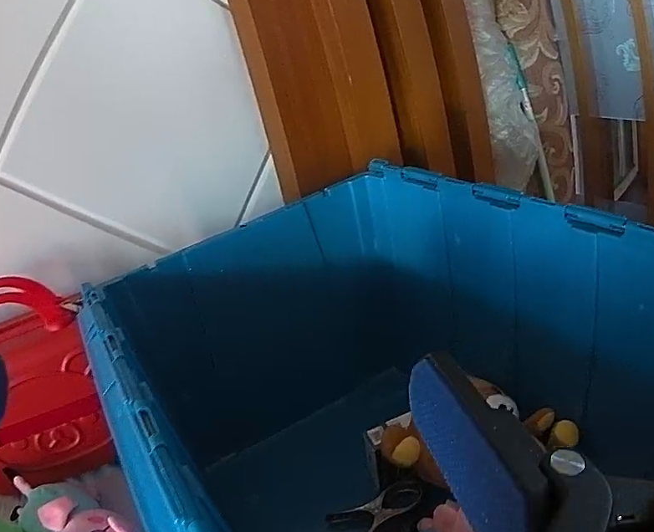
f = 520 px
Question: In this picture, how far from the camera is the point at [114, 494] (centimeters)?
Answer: 59.1cm

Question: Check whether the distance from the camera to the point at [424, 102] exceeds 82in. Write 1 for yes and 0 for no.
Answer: 0

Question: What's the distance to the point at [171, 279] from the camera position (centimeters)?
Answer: 54.5cm

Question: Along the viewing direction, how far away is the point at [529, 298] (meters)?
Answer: 0.483m

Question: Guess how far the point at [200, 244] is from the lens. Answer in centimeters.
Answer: 55.7cm

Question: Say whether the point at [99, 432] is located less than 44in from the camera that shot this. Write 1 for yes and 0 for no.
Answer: 1

